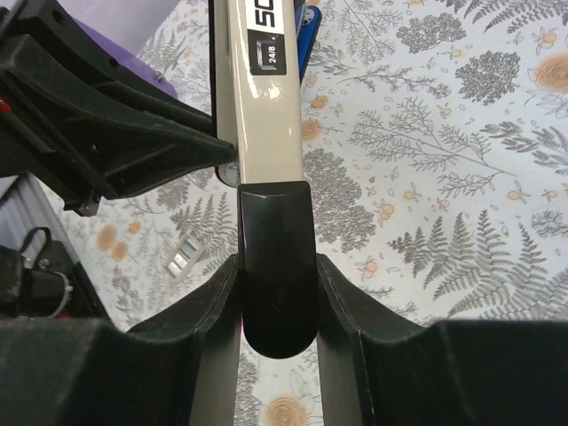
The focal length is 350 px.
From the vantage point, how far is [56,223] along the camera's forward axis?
22.57 inches

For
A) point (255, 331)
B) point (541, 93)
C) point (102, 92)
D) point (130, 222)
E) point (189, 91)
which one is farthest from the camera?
point (189, 91)

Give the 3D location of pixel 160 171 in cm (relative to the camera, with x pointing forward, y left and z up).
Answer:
(22.5, 8.0, 2.9)

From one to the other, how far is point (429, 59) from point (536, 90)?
0.110m

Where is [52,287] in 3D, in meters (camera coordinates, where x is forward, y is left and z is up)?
(0.469, 0.315, -0.095)

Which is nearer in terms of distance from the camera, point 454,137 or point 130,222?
point 454,137

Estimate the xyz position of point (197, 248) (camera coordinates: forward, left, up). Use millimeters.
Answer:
(429, 107, -38)

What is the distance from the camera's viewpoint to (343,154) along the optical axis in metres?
0.387

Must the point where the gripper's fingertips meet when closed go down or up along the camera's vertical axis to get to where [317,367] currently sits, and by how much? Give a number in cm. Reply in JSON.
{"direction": "down", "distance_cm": 12.3}

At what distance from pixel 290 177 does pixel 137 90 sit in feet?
0.398

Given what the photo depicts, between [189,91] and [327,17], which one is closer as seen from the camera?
[327,17]

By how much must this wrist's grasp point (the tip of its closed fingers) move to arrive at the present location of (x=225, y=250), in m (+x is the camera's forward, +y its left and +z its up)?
(0.263, 0.068, -0.021)

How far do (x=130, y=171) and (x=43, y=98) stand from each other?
6.4 cm

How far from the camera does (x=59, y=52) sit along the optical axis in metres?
0.175

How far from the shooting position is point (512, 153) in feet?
1.031

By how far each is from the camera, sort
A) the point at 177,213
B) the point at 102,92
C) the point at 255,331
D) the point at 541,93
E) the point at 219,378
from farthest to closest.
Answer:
the point at 177,213, the point at 541,93, the point at 102,92, the point at 255,331, the point at 219,378

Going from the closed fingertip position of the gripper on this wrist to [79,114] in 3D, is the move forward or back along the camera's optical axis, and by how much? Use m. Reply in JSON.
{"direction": "forward", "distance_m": 0.021}

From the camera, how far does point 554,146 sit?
30.2 centimetres

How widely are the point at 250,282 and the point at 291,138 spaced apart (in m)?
0.056

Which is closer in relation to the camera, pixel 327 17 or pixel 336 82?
pixel 336 82

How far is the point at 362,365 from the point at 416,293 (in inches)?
10.75

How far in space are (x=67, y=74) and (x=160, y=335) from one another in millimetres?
160

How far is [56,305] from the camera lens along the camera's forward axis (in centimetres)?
47.4

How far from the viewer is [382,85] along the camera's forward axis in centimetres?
39.5

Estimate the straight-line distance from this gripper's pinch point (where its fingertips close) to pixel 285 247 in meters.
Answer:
0.025

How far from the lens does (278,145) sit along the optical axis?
0.136m

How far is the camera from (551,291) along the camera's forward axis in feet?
0.888
